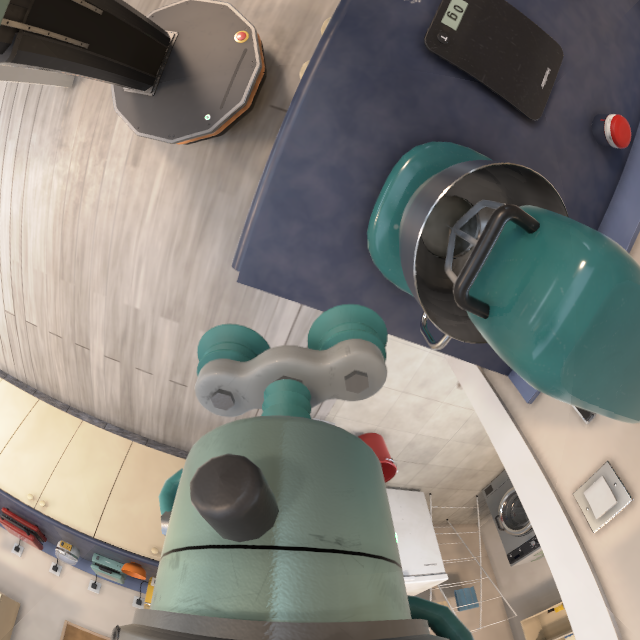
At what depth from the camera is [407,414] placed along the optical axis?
1.919 metres

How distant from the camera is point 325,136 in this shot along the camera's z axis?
397 mm

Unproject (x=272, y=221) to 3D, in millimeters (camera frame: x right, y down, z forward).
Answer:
(-69, -143, 454)

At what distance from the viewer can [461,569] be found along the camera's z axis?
2.368 metres

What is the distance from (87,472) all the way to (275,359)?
216.5 cm

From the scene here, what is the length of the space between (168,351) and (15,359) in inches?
55.52

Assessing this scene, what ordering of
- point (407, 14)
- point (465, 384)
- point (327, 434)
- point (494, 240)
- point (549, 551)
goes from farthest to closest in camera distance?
1. point (465, 384)
2. point (549, 551)
3. point (407, 14)
4. point (494, 240)
5. point (327, 434)

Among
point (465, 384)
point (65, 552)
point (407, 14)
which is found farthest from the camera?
point (65, 552)

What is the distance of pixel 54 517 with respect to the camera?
1.132 m

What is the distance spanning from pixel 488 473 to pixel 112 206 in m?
3.299

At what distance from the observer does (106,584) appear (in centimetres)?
131.0

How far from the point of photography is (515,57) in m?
0.311

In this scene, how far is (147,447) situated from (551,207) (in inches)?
91.53

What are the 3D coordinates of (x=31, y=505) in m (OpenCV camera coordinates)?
(-1.619, 1.041, 1.095)

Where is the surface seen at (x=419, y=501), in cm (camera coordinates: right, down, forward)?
(79.8, 145.5, 224.8)

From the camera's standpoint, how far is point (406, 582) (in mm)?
1577

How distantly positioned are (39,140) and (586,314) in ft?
6.506

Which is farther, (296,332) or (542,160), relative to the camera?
(296,332)

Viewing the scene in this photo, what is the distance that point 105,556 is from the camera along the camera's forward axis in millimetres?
1245

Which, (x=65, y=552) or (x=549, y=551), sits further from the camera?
(x=65, y=552)

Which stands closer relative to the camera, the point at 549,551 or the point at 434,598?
the point at 549,551

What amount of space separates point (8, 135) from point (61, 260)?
0.813 m

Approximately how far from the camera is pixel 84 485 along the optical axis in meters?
1.399
